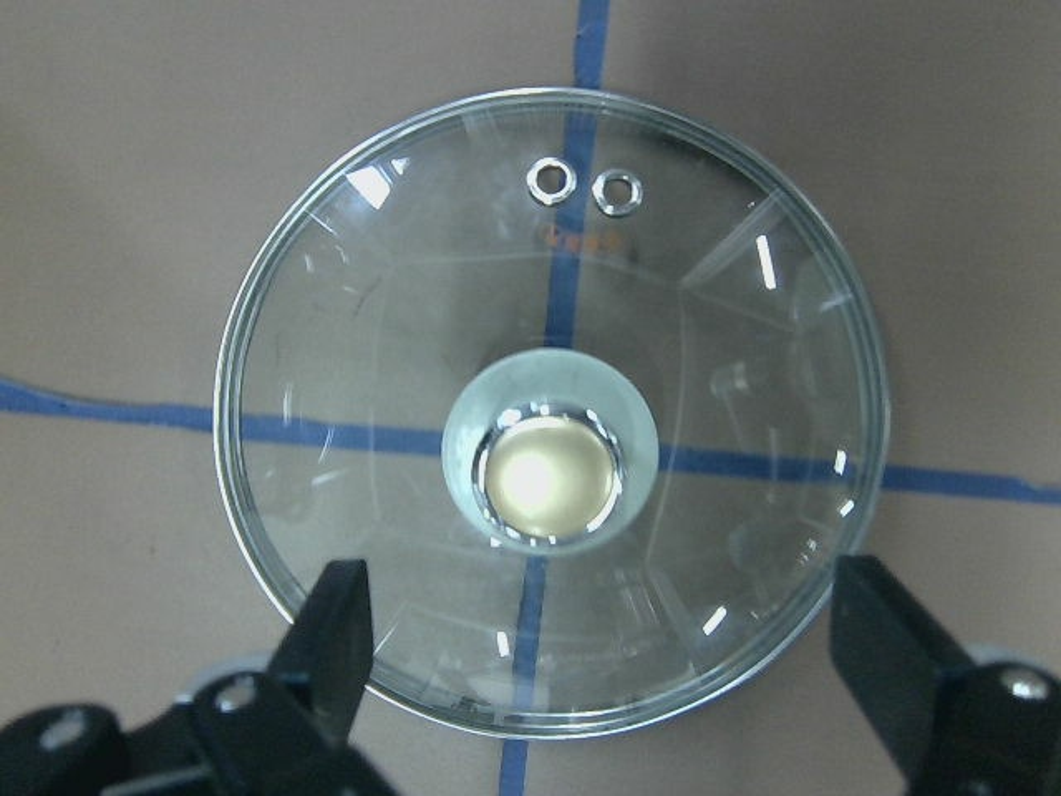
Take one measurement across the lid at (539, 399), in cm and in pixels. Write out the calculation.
Real span: about 24.1 cm
Endpoints: (302, 198), (803, 624)
Apparent span = sqrt((803 - 302)^2 + (624 - 198)^2) = 658 px
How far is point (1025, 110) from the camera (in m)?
0.26
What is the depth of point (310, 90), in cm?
26.1
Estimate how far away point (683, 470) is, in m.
0.29
